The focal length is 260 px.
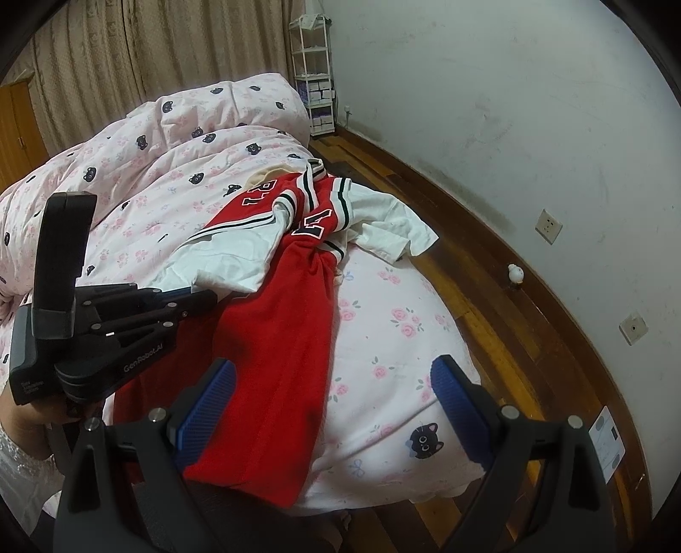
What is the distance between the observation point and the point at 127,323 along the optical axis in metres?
0.12

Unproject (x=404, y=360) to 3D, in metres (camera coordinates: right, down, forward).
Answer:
(0.056, 0.060, 0.196)

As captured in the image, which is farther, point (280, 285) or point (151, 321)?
point (280, 285)

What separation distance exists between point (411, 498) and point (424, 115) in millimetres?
1301

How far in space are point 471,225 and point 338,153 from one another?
1.07 meters

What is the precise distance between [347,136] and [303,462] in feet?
6.55

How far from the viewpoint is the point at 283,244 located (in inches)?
8.87

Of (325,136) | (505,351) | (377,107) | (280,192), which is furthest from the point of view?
(325,136)

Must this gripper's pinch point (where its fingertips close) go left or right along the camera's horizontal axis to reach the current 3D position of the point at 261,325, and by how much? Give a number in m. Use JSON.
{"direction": "left", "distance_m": 0.056}

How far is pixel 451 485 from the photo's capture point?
0.619 feet

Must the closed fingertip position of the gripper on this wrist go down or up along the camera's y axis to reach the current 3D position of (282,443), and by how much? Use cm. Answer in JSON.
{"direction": "down", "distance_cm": 8.2}

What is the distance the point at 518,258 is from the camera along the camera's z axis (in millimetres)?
797

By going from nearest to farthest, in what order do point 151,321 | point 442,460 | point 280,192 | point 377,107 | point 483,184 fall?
point 151,321 → point 442,460 → point 280,192 → point 483,184 → point 377,107

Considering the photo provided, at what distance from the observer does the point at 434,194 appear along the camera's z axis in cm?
114.8

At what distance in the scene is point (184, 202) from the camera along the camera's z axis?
0.38 metres

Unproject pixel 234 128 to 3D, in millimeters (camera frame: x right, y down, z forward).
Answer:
(-227, -361, 493)

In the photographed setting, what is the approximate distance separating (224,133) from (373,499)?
686 millimetres

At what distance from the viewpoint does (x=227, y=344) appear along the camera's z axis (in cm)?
19.1

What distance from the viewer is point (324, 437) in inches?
7.25

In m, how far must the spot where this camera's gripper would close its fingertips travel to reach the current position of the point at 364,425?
0.10

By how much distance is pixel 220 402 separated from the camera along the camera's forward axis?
0.09 meters

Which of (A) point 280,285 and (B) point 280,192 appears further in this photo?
(B) point 280,192

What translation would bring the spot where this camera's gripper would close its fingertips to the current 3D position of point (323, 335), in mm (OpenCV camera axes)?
(-8, 1, 64)

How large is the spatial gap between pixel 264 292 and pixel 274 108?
1.855ft

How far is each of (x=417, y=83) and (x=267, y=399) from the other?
1296mm

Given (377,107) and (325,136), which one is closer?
(377,107)

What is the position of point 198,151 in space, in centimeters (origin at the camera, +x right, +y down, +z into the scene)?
(-29.1, -29.1, 46.0)
